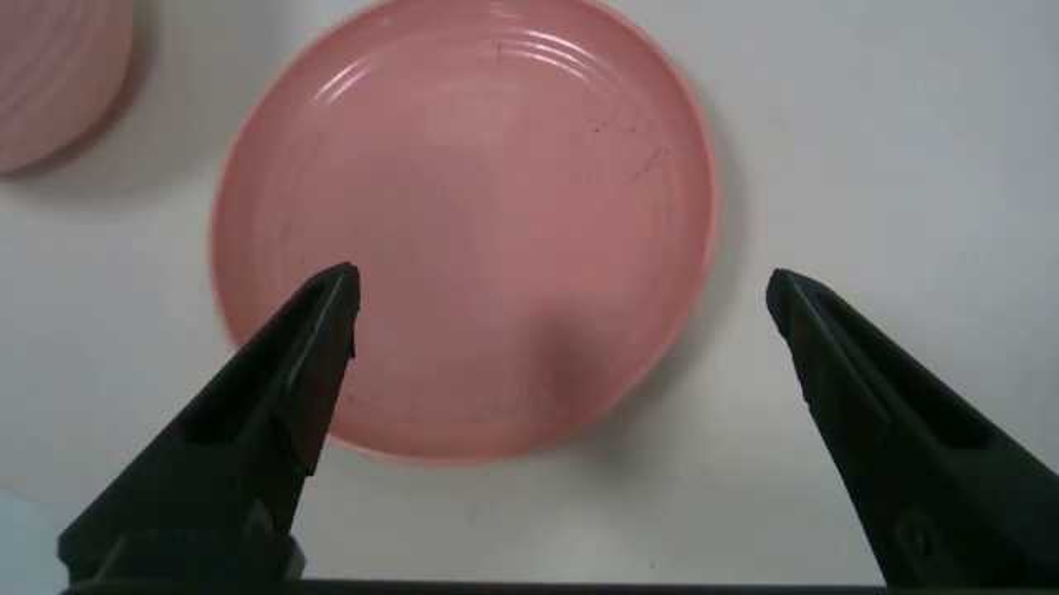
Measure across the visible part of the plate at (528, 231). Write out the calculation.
Real span: about 18.7 cm
Edge pixels: (210, 231), (715, 231)
Span in pixels = 715 - 210 = 505 px
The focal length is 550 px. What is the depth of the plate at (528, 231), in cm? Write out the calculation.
Depth = focal length * real span / span in pixels = 550 * 18.7 / 505 = 20.4 cm
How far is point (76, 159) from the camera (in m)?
0.254
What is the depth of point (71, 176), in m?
0.251
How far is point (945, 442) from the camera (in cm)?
8.1
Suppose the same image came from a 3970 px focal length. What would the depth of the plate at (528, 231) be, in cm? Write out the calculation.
Depth = focal length * real span / span in pixels = 3970 * 18.7 / 505 = 147.0 cm
